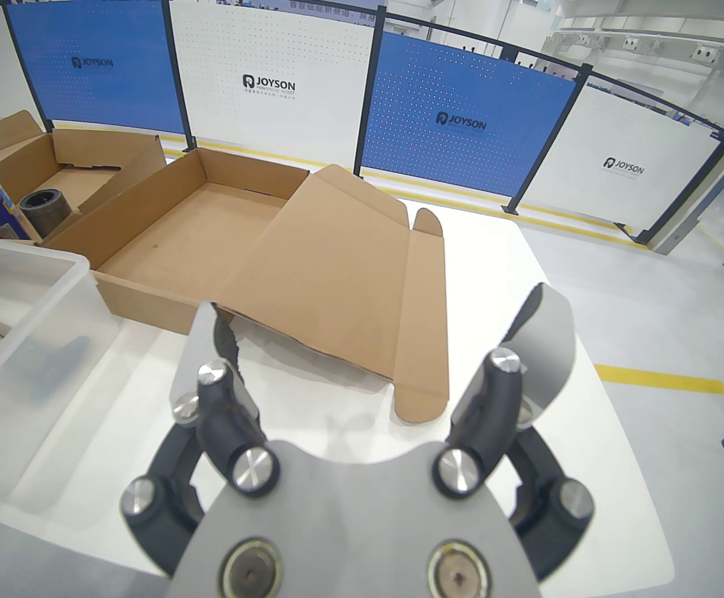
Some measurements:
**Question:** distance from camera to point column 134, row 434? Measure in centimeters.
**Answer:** Roughly 22.7 cm.

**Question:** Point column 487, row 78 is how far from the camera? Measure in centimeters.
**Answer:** Roughly 184.5 cm.

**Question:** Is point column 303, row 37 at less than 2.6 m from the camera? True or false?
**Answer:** True.

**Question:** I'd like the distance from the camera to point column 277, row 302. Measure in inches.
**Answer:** Roughly 11.0 in.

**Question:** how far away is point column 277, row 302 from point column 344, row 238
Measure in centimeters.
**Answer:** Roughly 15.8 cm.

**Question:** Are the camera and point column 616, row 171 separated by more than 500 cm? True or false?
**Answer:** False.

